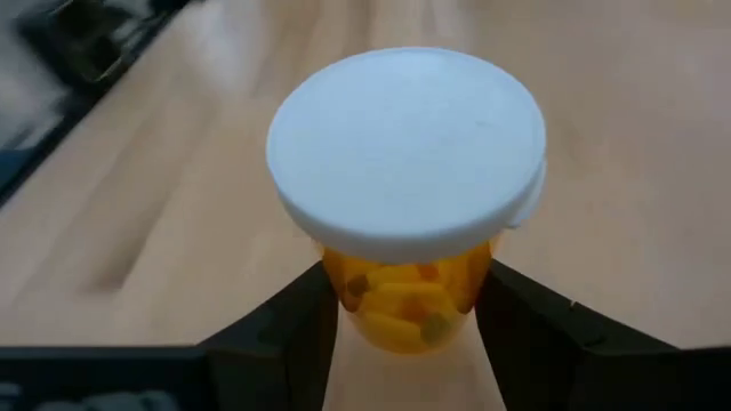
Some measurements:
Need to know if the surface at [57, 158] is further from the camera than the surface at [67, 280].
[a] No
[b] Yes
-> [b]
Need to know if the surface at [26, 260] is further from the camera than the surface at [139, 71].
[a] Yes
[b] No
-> [b]
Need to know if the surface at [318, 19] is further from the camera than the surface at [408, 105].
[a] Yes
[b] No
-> [a]
